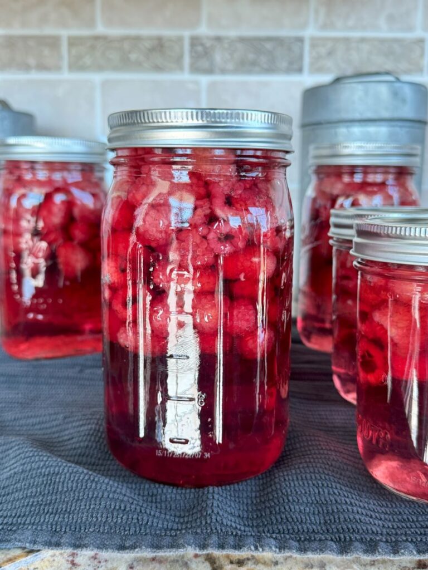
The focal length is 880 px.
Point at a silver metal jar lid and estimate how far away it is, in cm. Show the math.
Pixel: (201, 127)
Edges: (109, 127), (292, 131)
Span in the image = sqrt((292 - 109)^2 + (131 - 127)^2) = 183 px
Physical span: about 8.3 cm
Depth = focal length * physical span / span in the image = 880 * 8.3 / 183 = 39.9 cm
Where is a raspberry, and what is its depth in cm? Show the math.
Pixel: (250, 264)
Edges: (223, 268), (276, 260)
Span in the image = sqrt((276 - 223)^2 + (268 - 260)^2) = 54 px
Physical span: about 2.5 cm
Depth = focal length * physical span / span in the image = 880 * 2.5 / 54 = 40.7 cm
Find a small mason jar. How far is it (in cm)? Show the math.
Pixel: (199, 294)
Edges: (193, 485), (199, 109)
Span in the image = sqrt((199 - 193)^2 + (485 - 109)^2) = 376 px
Physical span: about 18.0 cm
Depth = focal length * physical span / span in the image = 880 * 18.0 / 376 = 42.1 cm
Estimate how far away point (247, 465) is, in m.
0.427
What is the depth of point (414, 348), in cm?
39.7
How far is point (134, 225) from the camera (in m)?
0.416
